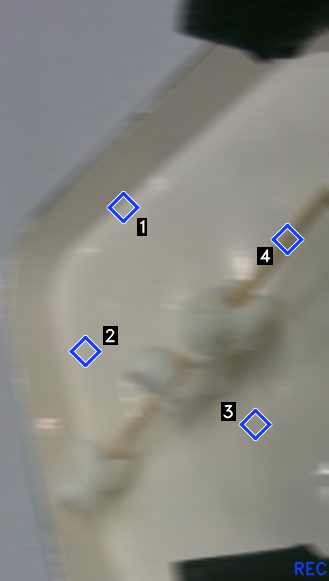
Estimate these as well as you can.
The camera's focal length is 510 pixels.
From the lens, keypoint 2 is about 19.0 cm away.
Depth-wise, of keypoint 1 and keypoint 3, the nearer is keypoint 3.
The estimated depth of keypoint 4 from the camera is 13.8 cm.
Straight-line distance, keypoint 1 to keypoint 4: 7.5 cm.
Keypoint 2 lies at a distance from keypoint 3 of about 7.5 cm.
